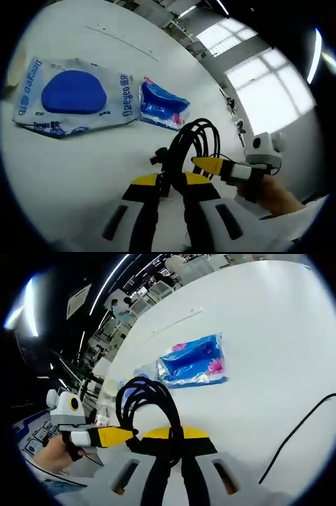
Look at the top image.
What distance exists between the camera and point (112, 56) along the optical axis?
195mm

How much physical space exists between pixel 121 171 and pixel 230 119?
999mm

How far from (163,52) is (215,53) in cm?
293.5

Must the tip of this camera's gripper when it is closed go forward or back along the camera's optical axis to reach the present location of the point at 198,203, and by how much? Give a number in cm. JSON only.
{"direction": "back", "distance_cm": 6.6}

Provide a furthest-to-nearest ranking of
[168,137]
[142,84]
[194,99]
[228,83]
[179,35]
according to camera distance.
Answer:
1. [179,35]
2. [228,83]
3. [194,99]
4. [168,137]
5. [142,84]

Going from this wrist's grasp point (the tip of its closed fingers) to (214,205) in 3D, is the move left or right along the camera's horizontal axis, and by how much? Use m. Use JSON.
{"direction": "right", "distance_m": 0.030}

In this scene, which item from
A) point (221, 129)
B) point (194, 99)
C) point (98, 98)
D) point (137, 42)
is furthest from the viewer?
point (221, 129)

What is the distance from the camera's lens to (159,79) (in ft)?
0.96

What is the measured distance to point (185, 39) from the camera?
241.9 cm

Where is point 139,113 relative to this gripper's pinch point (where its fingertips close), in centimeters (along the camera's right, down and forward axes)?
(-4.8, -6.7, 4.3)

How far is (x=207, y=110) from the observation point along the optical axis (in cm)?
49.7

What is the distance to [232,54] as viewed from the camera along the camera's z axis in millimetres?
2177

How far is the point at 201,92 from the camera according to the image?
21.53 inches

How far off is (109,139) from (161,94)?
0.443 ft

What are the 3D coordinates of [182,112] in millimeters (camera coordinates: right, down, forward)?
(29, -31, 290)

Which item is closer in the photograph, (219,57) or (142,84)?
(142,84)

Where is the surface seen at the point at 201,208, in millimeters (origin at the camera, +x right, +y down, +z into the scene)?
(19, 52, 52)

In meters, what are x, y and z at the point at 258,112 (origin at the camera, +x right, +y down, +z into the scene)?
(1.696, -0.245, 1.682)

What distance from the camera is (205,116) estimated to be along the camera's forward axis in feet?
1.45

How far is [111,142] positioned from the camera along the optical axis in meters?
0.14

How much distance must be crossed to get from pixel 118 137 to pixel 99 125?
36mm

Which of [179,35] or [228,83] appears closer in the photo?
[228,83]

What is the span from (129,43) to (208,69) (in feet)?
9.19

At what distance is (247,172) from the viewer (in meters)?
0.13

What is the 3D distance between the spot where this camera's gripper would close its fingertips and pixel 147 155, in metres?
0.07

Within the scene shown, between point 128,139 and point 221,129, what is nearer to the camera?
point 128,139

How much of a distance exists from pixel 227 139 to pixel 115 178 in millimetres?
613
